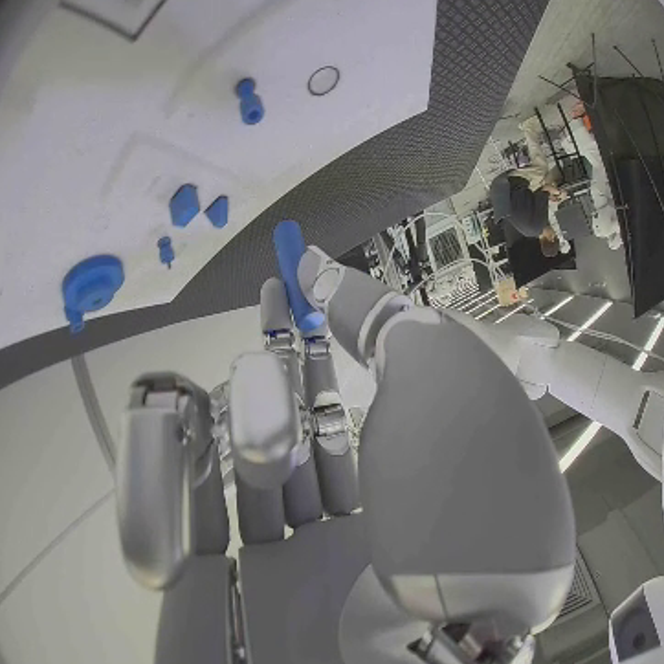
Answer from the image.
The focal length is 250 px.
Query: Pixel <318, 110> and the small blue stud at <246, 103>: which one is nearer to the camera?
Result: the small blue stud at <246, 103>
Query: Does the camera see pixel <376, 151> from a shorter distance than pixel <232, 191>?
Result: no
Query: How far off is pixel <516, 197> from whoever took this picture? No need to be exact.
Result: 132 cm
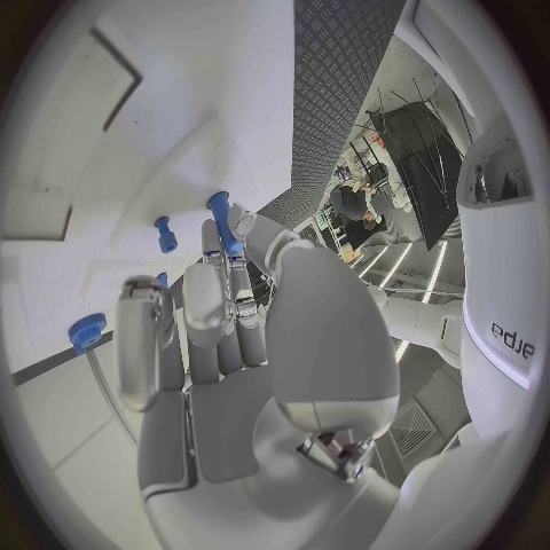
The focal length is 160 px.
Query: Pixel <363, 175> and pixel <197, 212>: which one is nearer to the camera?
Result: pixel <197, 212>
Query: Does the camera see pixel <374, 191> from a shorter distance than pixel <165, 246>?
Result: no
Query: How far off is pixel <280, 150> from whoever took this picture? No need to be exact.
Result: 13 cm
